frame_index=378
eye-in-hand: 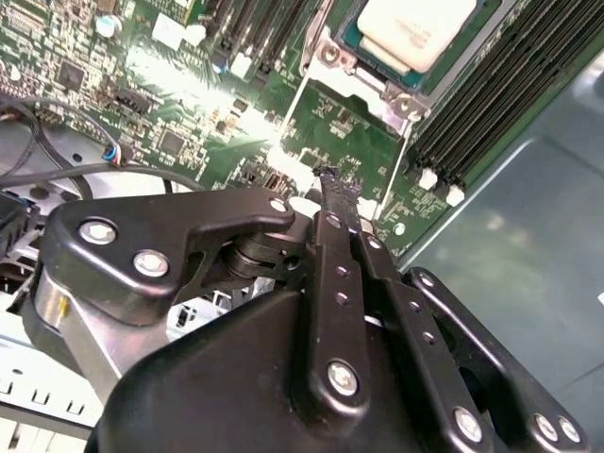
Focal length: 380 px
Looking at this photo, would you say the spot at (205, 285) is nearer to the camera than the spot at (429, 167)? Yes.
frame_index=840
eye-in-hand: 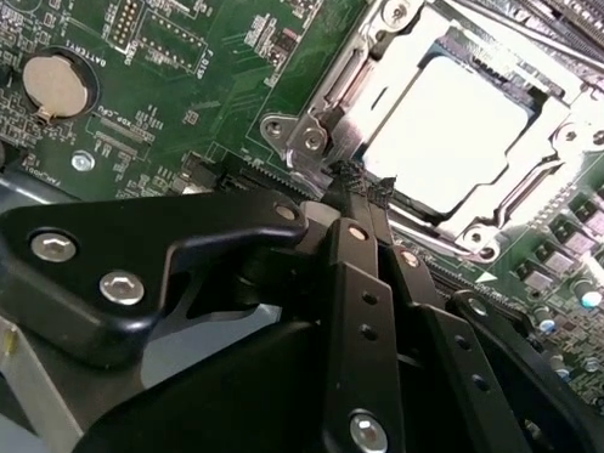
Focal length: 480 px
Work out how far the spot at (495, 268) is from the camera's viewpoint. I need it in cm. 19 centimetres.
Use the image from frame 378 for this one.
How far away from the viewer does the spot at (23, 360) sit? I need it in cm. 19 centimetres.
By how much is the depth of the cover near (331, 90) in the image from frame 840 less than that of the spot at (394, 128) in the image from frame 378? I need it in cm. 5 centimetres.
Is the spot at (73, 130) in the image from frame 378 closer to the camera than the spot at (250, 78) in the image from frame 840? No.
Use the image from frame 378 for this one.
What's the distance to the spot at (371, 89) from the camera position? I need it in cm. 19 centimetres.
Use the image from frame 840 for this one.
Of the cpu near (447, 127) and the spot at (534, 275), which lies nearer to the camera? The cpu near (447, 127).
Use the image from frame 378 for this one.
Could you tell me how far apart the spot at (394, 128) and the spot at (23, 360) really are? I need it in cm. 23 centimetres.
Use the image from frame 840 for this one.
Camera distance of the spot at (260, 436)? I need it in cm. 6 centimetres.
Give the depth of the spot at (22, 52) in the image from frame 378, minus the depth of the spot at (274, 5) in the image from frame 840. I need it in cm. 4 centimetres.
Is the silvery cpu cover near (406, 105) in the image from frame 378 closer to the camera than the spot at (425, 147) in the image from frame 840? No.
